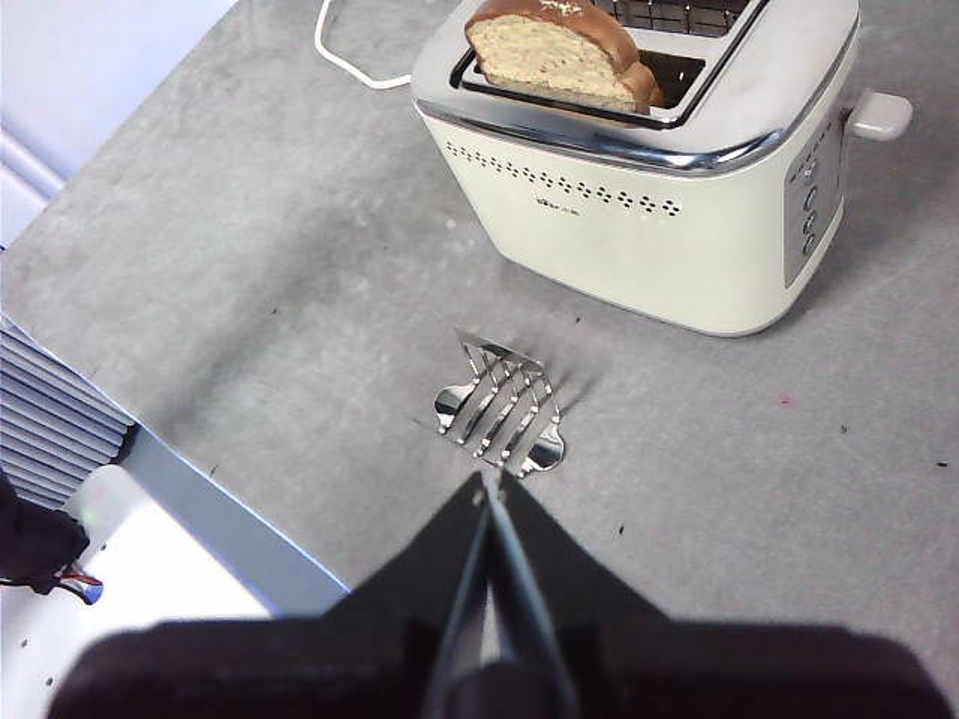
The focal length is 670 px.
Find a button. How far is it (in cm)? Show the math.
Location: (883, 114)
Endpoints: (876, 139), (884, 93)
Span in the image = √((884 − 876)² + (139 − 93)²) = 47 px
Physical span ≈ 2.5 cm
Depth = focal length × physical span ÷ span in the image = 670 × 2.5 ÷ 47 = 35.6 cm
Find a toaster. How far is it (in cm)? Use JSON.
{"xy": [660, 181], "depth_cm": 33.9}
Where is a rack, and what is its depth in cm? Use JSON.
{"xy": [502, 402], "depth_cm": 50.3}
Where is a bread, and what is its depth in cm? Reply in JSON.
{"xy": [559, 51], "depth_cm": 35.1}
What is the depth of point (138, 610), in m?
0.536
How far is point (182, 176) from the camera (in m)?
0.797
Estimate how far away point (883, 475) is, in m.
0.392
